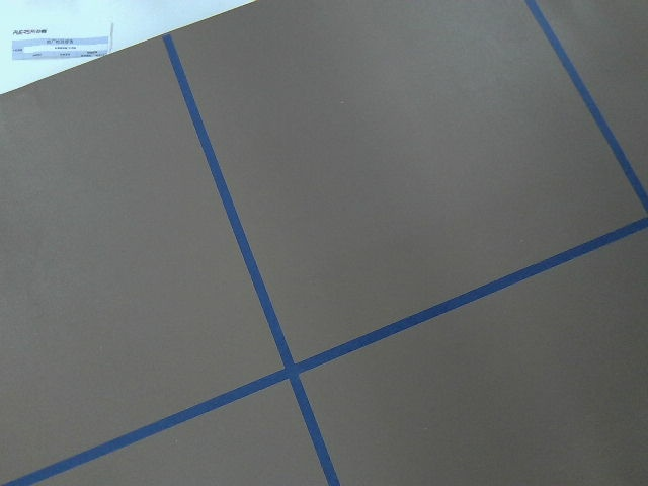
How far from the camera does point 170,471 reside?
1.448 feet

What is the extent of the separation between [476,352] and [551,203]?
0.574ft

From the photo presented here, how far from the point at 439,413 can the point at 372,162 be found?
26.1 centimetres

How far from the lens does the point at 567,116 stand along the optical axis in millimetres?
506

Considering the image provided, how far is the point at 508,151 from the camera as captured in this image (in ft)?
1.640

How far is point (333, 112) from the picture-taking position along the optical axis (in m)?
0.513

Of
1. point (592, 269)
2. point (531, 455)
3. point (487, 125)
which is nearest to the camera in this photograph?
point (531, 455)

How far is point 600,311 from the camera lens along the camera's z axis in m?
0.463

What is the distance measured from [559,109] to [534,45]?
8.2cm

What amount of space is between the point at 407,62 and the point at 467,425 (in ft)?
1.264

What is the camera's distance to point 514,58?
522mm

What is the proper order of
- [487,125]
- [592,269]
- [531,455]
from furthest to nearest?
[487,125], [592,269], [531,455]

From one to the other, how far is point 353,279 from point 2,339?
358 millimetres

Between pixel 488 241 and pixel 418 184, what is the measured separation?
92 millimetres

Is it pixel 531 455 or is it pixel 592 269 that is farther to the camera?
pixel 592 269

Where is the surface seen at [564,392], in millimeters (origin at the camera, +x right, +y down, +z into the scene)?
(230, 141, 449)

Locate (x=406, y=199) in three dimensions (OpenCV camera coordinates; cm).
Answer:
(8.6, -4.7, 49.1)

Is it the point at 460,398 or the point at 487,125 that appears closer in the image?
the point at 460,398

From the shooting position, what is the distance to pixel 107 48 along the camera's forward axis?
2.102 feet

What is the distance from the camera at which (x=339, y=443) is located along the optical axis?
443mm

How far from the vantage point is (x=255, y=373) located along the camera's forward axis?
45.8 cm

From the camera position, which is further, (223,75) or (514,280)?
(223,75)

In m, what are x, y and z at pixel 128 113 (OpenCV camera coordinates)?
(-0.216, -0.145, 0.518)
